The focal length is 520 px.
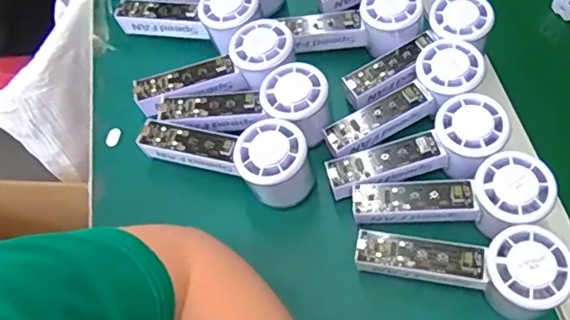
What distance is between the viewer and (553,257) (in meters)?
0.350

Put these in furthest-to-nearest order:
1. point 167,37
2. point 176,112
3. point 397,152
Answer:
point 167,37, point 176,112, point 397,152

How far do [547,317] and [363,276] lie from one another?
0.139m

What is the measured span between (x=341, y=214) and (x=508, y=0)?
47.6 cm

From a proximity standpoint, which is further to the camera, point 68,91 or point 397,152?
point 68,91

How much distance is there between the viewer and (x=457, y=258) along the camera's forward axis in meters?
0.380

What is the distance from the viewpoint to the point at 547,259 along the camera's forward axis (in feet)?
1.147

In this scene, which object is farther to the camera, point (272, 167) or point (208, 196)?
point (208, 196)

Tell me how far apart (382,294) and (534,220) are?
0.126m

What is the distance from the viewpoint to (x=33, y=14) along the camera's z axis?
800 mm

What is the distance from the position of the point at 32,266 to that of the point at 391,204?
0.251m

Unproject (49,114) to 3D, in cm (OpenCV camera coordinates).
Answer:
(-32.1, -6.4, 74.9)

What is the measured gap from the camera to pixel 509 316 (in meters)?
0.390

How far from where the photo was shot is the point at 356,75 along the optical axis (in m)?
0.473

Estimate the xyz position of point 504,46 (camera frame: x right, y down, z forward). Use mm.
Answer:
(323, -167, 738)

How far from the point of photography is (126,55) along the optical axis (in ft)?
1.804

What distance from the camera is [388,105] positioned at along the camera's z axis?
451mm

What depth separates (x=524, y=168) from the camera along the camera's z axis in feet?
1.252

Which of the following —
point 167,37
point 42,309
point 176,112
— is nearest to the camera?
point 42,309

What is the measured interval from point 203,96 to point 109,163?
104 mm

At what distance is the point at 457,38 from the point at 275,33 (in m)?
0.162

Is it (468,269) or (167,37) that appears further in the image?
(167,37)

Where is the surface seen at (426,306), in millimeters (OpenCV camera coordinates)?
(108, 112, 400)
